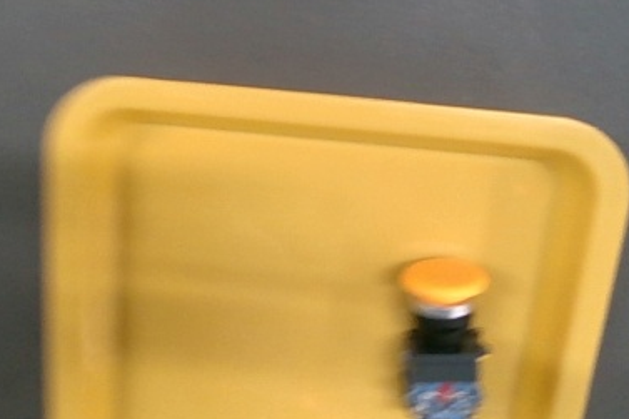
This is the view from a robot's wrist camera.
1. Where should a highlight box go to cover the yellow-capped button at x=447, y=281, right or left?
right
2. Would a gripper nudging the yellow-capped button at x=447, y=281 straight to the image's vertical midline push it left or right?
left
